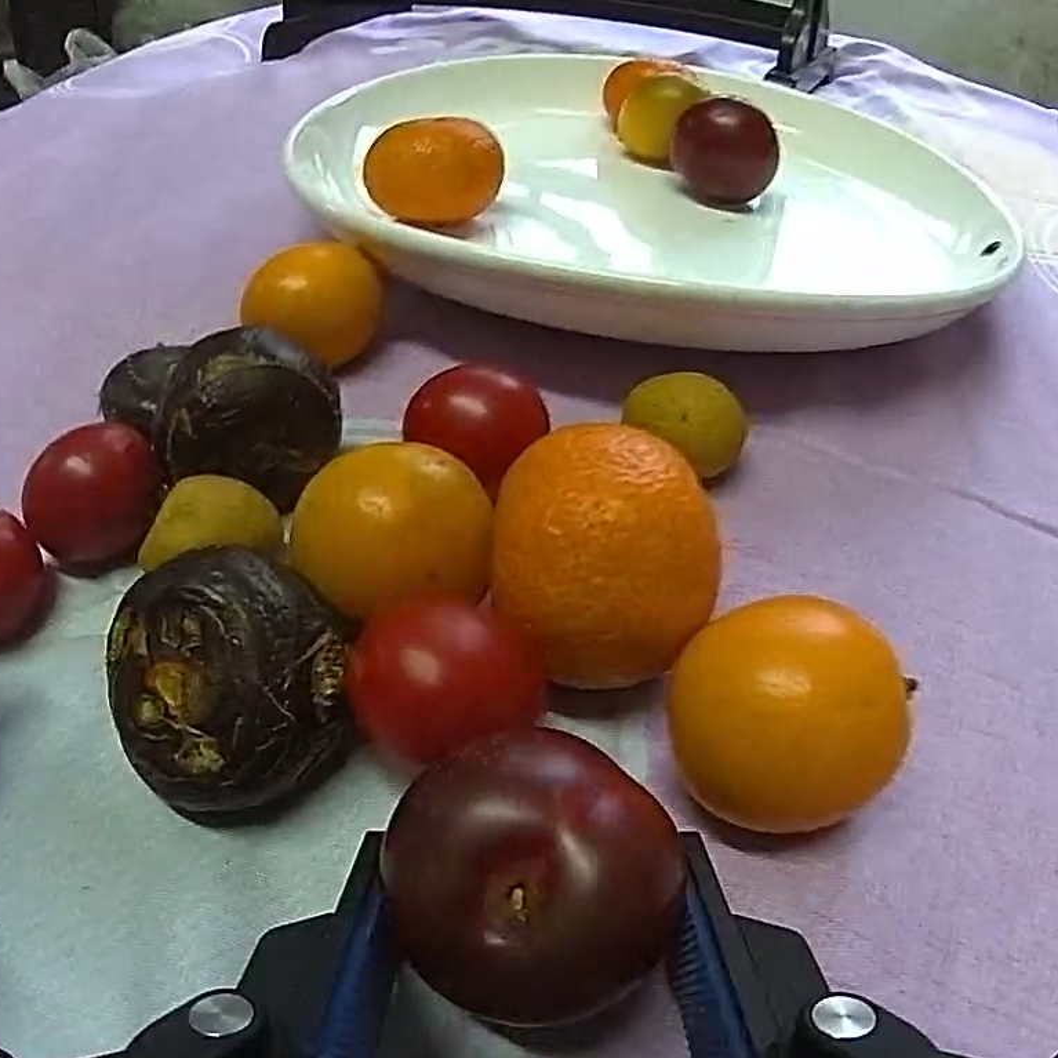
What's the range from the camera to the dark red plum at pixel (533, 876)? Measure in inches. around 3.7 in
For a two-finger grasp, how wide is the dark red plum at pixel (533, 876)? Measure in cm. around 3.6 cm
